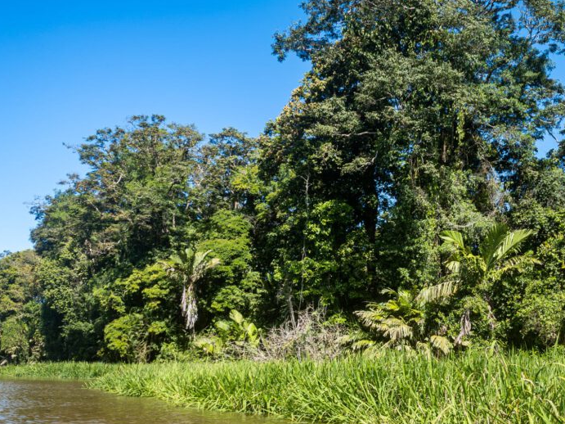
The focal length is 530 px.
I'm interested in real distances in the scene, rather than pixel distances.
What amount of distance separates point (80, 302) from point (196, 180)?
41.6 feet

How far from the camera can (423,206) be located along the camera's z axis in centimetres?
2081

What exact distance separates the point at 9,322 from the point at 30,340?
4.97m

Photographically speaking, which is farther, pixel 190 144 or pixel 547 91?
pixel 190 144

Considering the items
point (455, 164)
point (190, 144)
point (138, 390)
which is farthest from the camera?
point (190, 144)

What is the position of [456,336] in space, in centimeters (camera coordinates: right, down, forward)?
(562, 400, 1643)

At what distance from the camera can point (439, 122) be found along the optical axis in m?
21.1

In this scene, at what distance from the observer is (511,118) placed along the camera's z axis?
22.7 metres

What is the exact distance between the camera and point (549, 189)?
68.4 ft

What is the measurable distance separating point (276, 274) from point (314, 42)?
437 inches

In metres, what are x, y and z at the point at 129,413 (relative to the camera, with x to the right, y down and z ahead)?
(-3.64, 4.82, 12.65)

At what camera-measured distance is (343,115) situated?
21.6 metres

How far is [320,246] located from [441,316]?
8.09m

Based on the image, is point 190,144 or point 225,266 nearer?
point 225,266

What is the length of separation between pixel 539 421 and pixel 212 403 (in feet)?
32.3

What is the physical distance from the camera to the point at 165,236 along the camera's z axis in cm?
3372

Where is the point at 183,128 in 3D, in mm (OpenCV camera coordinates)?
(-6727, -5714, 37005)

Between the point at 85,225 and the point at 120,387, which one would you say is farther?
the point at 85,225

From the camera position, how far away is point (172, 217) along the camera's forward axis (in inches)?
1312

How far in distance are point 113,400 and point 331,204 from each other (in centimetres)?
1240

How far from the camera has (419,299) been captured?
16.9 meters

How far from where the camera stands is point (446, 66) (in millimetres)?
20569

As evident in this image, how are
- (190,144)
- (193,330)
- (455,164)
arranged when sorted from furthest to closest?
1. (190,144)
2. (193,330)
3. (455,164)
